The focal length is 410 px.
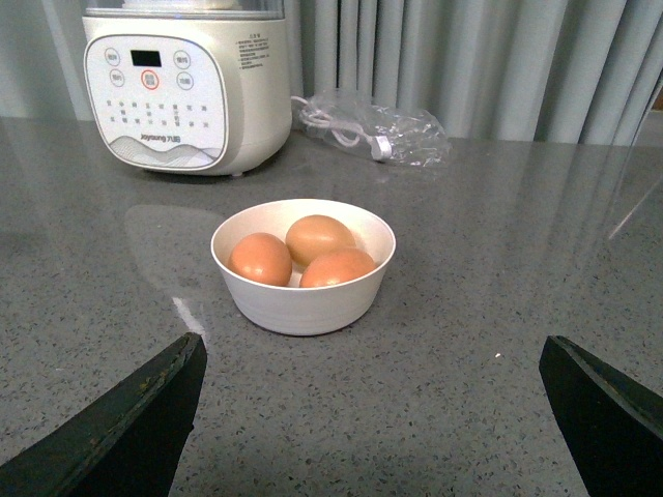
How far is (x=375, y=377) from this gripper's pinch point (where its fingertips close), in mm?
138

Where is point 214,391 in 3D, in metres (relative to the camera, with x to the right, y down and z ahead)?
(-0.062, 0.074, 0.219)

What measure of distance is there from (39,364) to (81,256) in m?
0.12

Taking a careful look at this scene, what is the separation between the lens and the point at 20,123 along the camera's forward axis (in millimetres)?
701

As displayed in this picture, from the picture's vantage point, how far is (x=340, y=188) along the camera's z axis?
470 millimetres

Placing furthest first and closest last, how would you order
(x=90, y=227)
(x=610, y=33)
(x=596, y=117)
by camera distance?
(x=596, y=117) → (x=610, y=33) → (x=90, y=227)

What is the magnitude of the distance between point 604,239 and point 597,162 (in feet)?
0.86

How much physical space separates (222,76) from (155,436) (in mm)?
384

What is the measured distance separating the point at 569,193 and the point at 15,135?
31.38 inches

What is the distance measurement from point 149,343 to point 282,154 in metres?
0.37

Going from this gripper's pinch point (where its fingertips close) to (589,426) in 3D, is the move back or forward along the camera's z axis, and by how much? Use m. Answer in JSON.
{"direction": "back", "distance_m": 0.017}

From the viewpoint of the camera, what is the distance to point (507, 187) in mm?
485

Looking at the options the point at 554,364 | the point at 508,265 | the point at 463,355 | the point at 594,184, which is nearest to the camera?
the point at 554,364

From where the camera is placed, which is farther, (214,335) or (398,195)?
(398,195)

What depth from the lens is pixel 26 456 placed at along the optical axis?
0.06 m

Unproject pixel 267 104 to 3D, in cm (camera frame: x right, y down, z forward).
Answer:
(-7.2, -16.6, 45.7)

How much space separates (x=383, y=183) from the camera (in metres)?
0.48

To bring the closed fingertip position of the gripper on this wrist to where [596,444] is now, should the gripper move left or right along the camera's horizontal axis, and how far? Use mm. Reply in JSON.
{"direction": "right", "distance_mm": 45}

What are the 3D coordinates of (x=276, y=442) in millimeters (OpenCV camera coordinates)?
(-27, 89, 194)

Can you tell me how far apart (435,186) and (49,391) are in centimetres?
40.9

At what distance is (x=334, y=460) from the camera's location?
18.7 centimetres

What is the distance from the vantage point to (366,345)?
25.1 centimetres

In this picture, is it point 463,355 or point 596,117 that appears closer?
point 463,355

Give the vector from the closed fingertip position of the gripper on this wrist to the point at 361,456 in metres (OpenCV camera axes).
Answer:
(0.005, 0.071, 0.089)

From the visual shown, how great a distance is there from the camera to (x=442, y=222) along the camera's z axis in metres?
0.40

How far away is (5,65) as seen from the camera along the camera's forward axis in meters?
0.69

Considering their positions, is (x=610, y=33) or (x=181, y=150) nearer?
(x=181, y=150)
